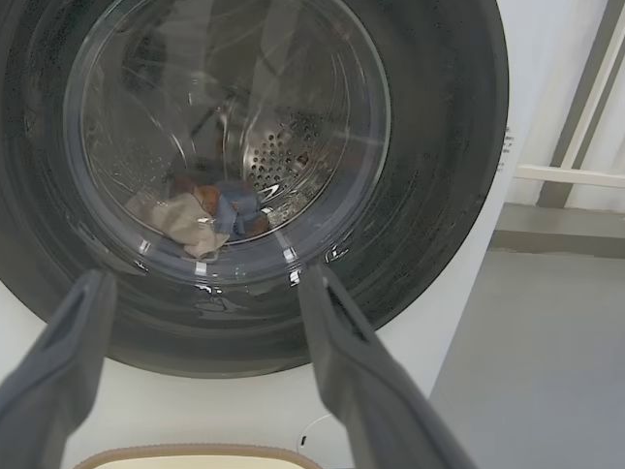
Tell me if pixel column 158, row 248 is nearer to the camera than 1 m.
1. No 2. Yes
2
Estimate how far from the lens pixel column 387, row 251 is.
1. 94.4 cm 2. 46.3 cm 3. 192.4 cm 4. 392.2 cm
2
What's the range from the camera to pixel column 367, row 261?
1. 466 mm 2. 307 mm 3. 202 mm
1
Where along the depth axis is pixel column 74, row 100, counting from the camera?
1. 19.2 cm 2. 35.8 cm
2
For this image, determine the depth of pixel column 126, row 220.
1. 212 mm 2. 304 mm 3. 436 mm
3
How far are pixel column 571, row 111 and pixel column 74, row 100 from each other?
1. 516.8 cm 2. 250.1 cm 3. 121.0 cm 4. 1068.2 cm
3
